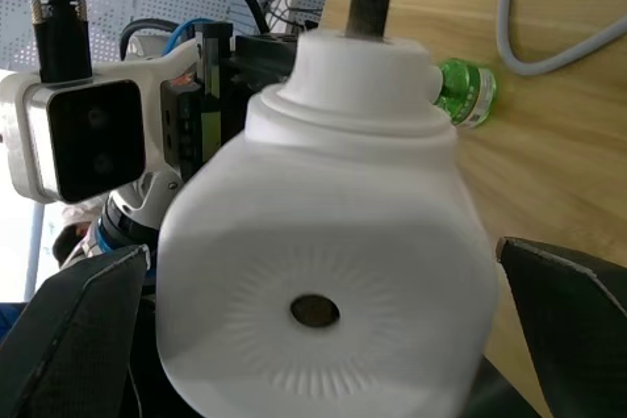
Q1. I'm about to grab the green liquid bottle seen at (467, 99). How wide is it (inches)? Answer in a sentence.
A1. The true width of the green liquid bottle seen at (467, 99) is 1.5in.

